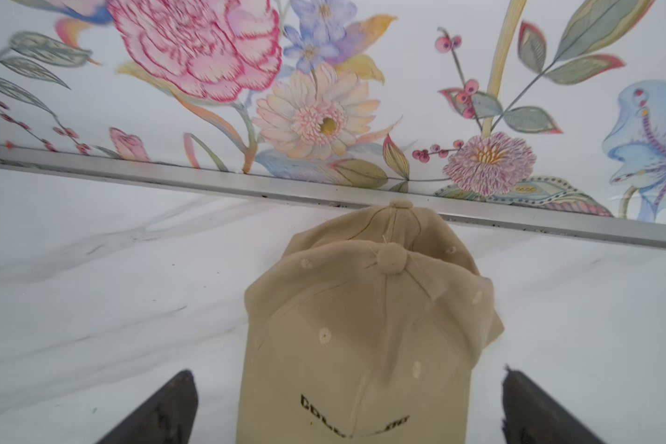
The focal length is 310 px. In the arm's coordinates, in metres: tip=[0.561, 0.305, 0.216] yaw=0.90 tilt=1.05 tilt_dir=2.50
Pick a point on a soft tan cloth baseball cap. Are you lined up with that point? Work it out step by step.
Soft tan cloth baseball cap: at (375, 322)
Spot straight below the gripper: (359, 412)
Error right in the image ≈ 0.011 m
Error up in the image ≈ 0.044 m
Image right, in the arm's axes = (cos(yaw), sin(yaw)) = (cos(0.90), sin(0.90)) = (0.622, 0.783)
Image up, in the arm's axes = (-sin(yaw), cos(yaw)) = (-0.783, 0.622)
Move = error right × image right + error up × image up = 0.011 × (0.622, 0.783) + 0.044 × (-0.783, 0.622) = (-0.028, 0.036) m
New position = tip + move = (0.561, 0.305) + (-0.028, 0.036) = (0.533, 0.341) m
Distance to move = √((-0.028)² + 0.036²) = 0.046 m
Lined up (within 0.02 m)? 0.046 ≥ 0.02, so no
